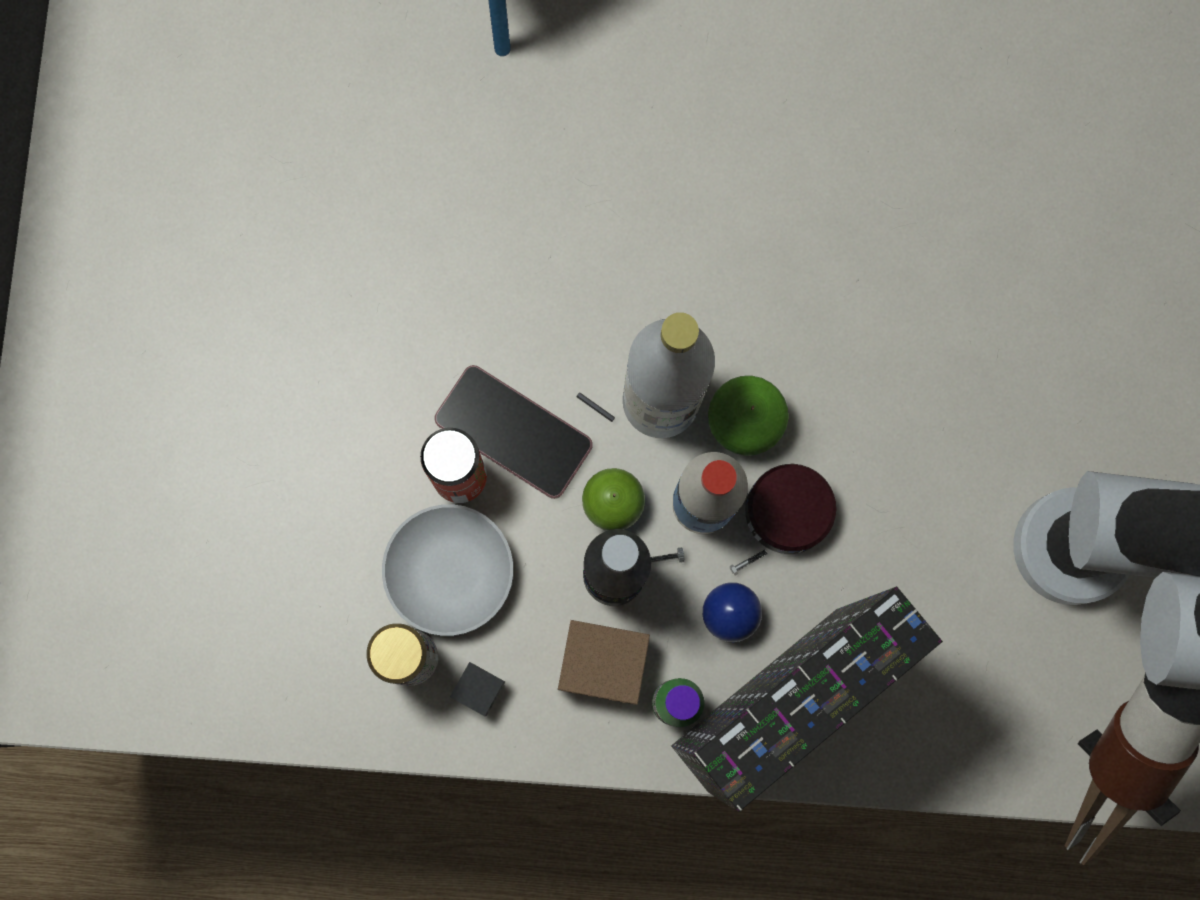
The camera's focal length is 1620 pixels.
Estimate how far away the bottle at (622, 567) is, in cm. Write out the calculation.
True span: about 5.9 cm
Edge pixels: (583, 567), (650, 567)
Apparent span = 650 - 583 = 67 px
Depth = focal length * true span / apparent span = 1620 * 5.9 / 67 = 142.7 cm
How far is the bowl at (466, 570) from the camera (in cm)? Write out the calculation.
True span: about 12.4 cm
Edge pixels: (382, 570), (512, 570)
Apparent span = 512 - 382 = 130 px
Depth = focal length * true span / apparent span = 1620 * 12.4 / 130 = 154.5 cm
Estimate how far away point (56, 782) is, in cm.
227.8
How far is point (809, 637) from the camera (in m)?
1.487
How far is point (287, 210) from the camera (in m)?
1.628
